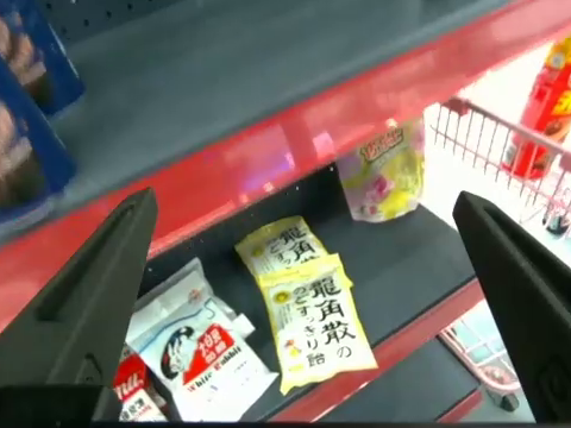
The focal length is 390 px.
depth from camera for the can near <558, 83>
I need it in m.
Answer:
0.493 m
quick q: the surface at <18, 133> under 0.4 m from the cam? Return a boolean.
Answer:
true
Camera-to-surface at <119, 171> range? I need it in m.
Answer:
0.221 m
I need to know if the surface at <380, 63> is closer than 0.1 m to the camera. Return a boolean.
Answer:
false
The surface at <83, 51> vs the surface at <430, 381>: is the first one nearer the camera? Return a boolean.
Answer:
true
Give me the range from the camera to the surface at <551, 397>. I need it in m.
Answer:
0.085 m
